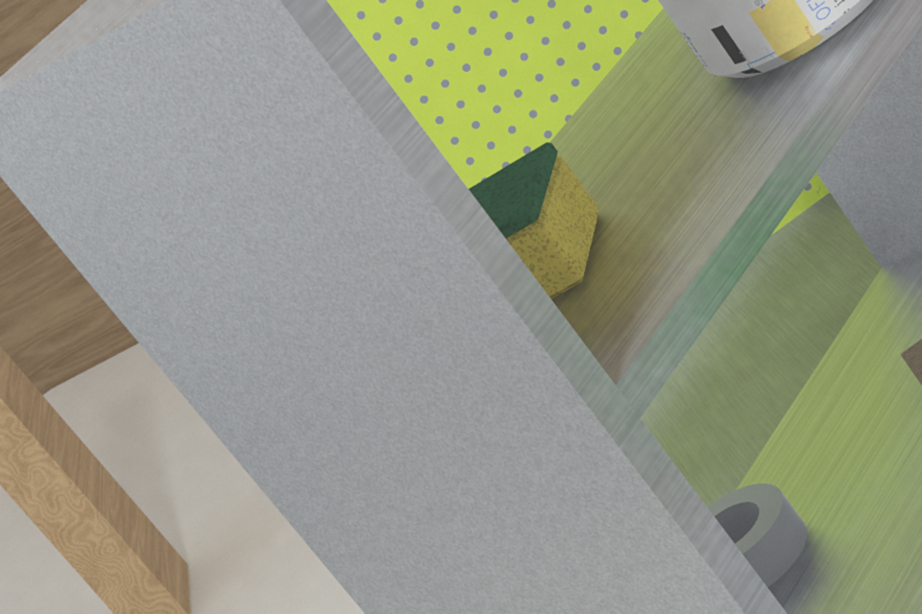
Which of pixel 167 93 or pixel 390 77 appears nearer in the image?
pixel 167 93

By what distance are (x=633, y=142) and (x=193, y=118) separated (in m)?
0.240

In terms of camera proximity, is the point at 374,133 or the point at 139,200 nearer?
the point at 374,133

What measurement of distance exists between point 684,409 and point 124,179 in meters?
0.458

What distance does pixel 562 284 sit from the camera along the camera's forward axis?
77.4 centimetres

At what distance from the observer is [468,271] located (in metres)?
0.659

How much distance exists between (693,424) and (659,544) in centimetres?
39.7

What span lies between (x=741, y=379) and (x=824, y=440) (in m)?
0.142

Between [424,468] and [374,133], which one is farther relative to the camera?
[424,468]

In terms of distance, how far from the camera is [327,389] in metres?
0.744

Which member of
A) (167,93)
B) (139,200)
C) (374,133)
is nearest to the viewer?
(374,133)

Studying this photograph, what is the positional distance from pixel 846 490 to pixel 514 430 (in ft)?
0.853

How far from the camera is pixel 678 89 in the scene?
0.887 meters

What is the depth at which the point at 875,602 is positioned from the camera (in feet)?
2.723

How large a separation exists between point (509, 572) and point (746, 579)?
95 millimetres

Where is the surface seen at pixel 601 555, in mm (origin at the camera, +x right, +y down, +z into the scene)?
(47, 83, 720)

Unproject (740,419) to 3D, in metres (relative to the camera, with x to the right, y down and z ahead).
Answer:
(0.137, 0.055, 1.062)

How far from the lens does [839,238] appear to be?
45.89 inches

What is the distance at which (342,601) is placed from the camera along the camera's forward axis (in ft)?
9.840

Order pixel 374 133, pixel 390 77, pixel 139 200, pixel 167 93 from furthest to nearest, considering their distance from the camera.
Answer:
pixel 390 77 > pixel 139 200 > pixel 167 93 > pixel 374 133

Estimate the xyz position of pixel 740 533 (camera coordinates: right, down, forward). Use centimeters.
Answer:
(11.9, 9.7, 92.8)

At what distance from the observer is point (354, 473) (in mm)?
770

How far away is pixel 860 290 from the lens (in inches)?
43.21
